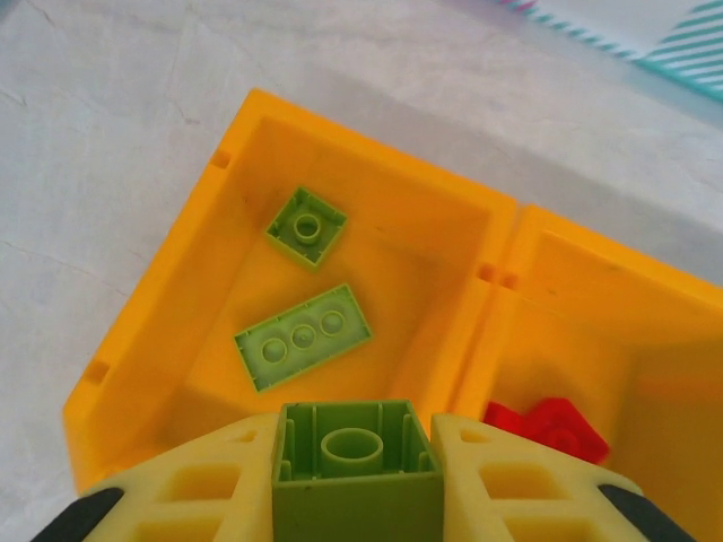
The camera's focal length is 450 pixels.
1. Tell me if point <703, 51> is nearer to the camera than 10 cm. (Y/N)
N
2. Tell me if point <253, 442> is nearer to the camera than 3.7 cm. (Y/N)
N
3. Tell me if point <417, 491> is nearer to the camera than 4 cm. (Y/N)
N
4. Tell me if point <706, 305> is nearer to the camera than 40 cm. (Y/N)
Y
5. Tell me if point <542, 352> is nearer to the camera than 17 cm. (Y/N)
N
6. Tell me if point <112, 376> is nearer to the camera than 10 cm. (Y/N)
N
7. Given 11 cm, is point <385, 255> nearer the camera than that? (Y/N)
N
